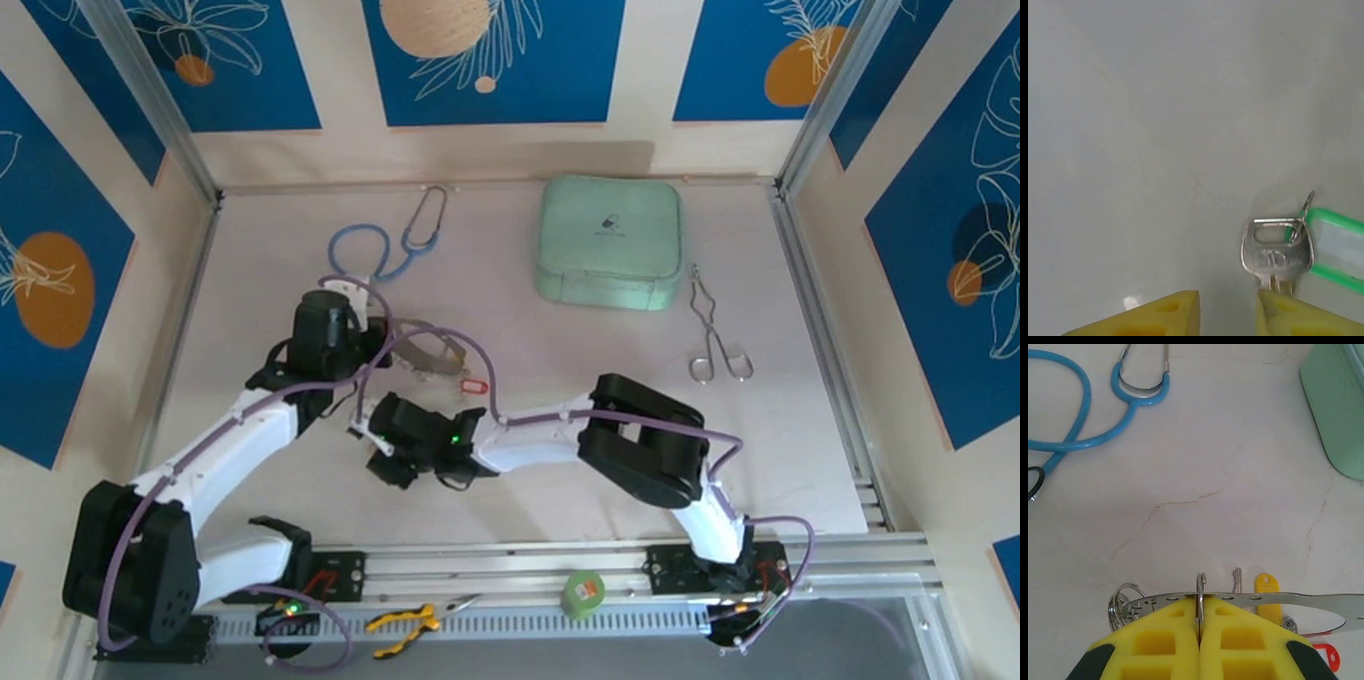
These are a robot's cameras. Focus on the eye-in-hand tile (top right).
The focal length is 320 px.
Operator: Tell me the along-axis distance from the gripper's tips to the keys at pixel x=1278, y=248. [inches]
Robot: 0.9 inches
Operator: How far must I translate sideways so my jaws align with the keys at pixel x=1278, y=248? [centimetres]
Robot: 1.7 centimetres to the right
